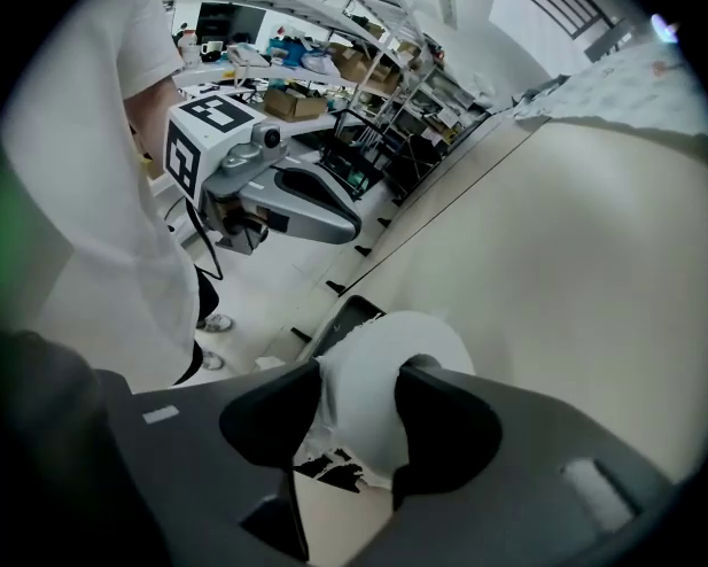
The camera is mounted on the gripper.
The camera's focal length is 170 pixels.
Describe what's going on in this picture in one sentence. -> A gripper holds a roll of white paper over a pale table, while a person in white stands nearby beside another gripper with black-and-white markers, and cluttered shelves fill the background.
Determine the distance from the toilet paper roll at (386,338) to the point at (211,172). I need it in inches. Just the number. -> 7.0
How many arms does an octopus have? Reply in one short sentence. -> An octopus has eight arms.
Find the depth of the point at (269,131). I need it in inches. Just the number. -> 4.4
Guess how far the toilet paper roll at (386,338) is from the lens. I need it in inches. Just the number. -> 3.8
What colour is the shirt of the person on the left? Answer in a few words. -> White.
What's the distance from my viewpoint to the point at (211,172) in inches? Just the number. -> 3.9
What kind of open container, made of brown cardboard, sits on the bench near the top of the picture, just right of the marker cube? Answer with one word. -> Box
